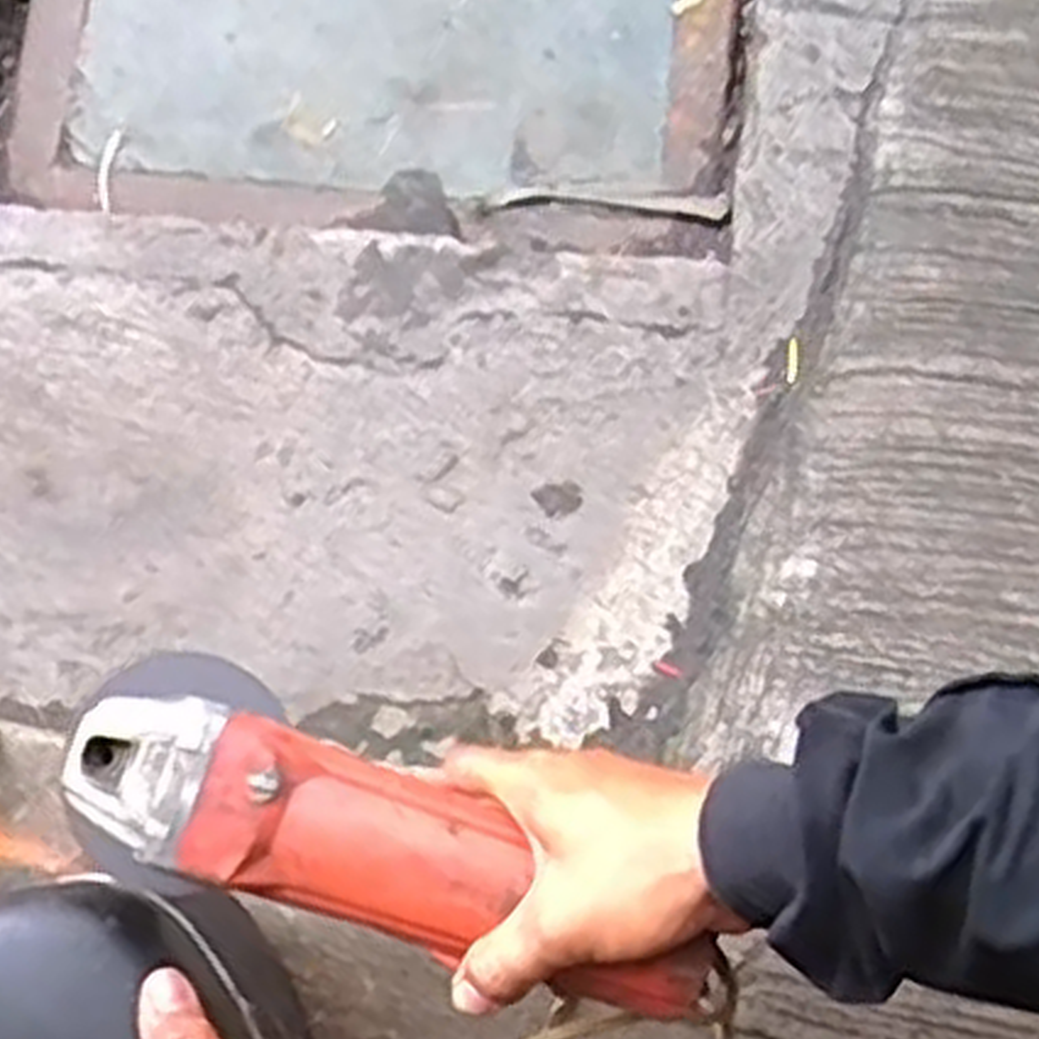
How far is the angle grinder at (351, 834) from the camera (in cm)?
53.4
